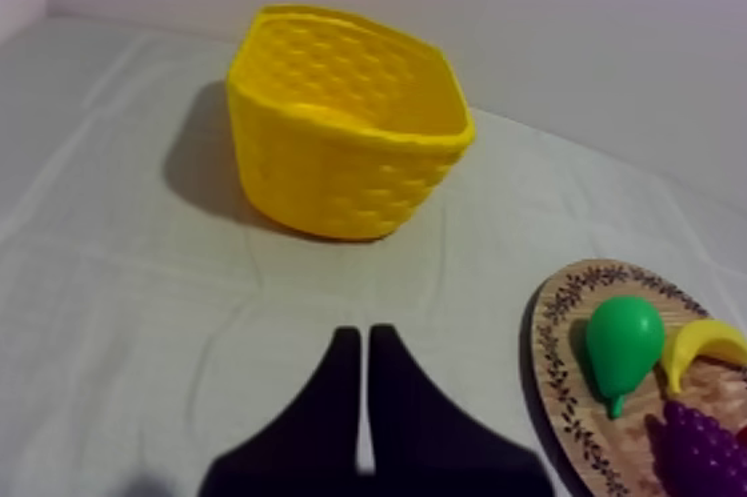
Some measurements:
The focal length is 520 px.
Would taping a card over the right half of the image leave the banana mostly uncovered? no
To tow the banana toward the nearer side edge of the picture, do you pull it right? yes
